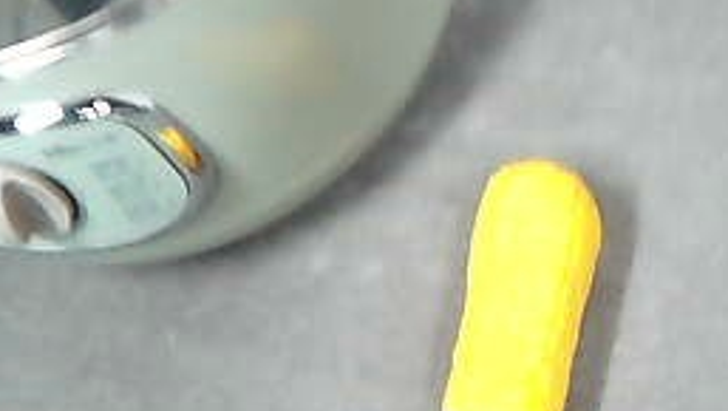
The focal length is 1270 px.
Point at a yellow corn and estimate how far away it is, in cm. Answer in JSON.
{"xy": [536, 236], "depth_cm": 41.4}
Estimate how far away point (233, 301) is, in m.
0.487
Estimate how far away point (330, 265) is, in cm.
48.0
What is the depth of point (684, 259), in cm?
43.6
